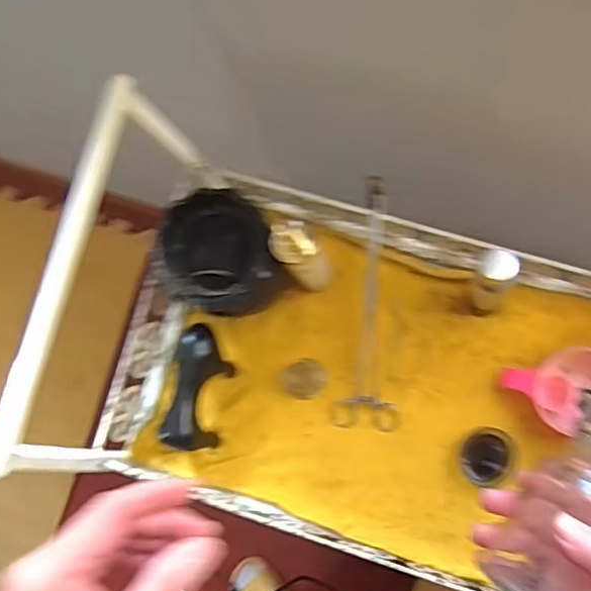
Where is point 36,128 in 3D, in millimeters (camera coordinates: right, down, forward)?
(-467, -289, 1288)

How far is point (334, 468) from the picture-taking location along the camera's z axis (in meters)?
0.627

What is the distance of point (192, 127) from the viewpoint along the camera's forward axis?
4.426ft

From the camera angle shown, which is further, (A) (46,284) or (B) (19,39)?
(B) (19,39)

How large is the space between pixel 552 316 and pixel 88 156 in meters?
0.447

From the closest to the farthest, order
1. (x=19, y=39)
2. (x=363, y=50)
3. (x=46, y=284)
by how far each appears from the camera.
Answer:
(x=46, y=284) < (x=363, y=50) < (x=19, y=39)

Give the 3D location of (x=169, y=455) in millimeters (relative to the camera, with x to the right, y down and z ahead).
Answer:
(-134, 176, 664)

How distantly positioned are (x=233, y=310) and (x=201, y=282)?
40 mm

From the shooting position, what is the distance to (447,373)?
630 mm

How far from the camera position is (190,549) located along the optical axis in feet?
0.930

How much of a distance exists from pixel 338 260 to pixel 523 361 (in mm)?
220

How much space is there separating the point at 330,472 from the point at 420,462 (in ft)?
0.314

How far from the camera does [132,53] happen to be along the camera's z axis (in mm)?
1259

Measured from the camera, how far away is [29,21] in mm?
1177

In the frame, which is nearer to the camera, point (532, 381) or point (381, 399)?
point (532, 381)

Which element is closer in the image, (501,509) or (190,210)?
(501,509)

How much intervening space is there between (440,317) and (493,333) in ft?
0.192

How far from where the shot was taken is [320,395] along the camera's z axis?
2.124ft

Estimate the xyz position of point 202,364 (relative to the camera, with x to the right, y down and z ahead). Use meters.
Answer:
(-0.091, 0.073, 0.633)

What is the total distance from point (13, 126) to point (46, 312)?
2.829ft

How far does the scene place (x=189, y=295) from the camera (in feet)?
2.002

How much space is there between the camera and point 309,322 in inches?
26.46

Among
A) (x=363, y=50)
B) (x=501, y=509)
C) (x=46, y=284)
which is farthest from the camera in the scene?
(x=363, y=50)
